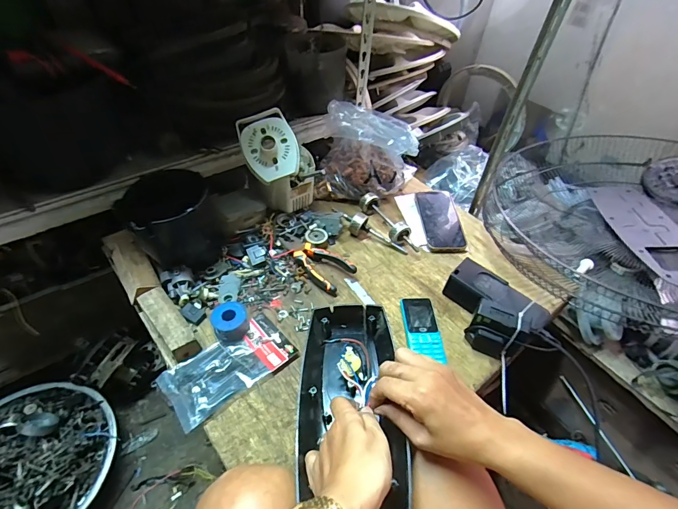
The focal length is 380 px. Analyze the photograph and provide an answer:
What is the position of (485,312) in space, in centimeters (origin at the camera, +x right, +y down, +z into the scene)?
(22.0, 8.6, 56.3)

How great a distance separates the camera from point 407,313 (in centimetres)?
61.9

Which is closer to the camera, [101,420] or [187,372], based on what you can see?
[187,372]

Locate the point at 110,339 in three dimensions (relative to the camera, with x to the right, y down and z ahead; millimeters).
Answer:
(-475, 176, 779)

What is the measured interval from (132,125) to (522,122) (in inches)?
38.54

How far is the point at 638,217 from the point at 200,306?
31.51 inches

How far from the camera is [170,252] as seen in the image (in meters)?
0.60

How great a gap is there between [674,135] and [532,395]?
855 millimetres

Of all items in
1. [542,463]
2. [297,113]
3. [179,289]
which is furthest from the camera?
[297,113]

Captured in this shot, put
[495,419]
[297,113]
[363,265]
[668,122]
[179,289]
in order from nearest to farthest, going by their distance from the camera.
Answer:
[495,419] < [179,289] < [363,265] < [297,113] < [668,122]

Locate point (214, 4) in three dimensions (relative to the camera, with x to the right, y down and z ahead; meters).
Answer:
(-0.288, -0.580, 0.870)

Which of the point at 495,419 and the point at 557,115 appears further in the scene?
the point at 557,115

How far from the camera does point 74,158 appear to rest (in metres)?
0.66

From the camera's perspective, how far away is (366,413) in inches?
14.99

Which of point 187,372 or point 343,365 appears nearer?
point 343,365

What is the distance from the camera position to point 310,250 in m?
0.69

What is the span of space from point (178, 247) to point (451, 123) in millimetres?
759

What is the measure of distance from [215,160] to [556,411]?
0.86m

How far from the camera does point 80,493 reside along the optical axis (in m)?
0.66

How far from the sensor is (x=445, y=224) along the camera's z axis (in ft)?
2.50

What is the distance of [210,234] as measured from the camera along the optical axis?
653mm

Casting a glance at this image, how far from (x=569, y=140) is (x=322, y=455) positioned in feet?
3.43

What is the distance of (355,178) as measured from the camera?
2.567ft
